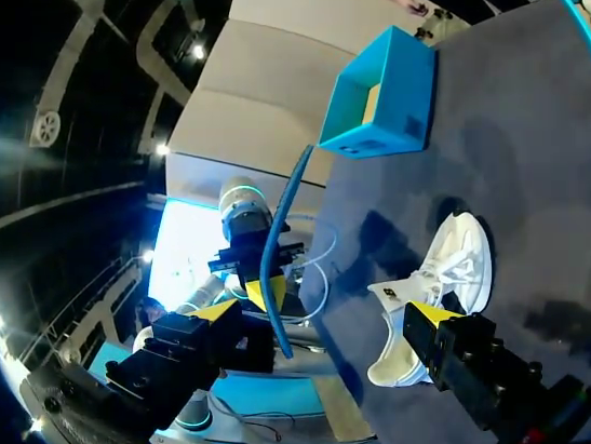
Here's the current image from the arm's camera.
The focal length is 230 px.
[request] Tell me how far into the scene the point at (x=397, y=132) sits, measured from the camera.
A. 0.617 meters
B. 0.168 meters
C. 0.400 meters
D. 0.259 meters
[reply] C.
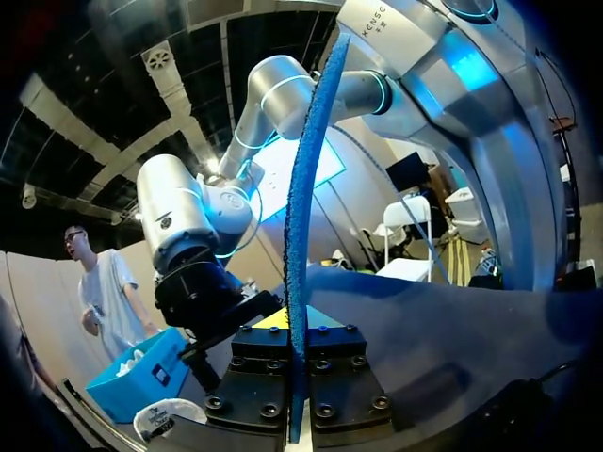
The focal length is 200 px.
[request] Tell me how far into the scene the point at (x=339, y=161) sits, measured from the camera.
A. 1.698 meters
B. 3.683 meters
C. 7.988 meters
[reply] A.
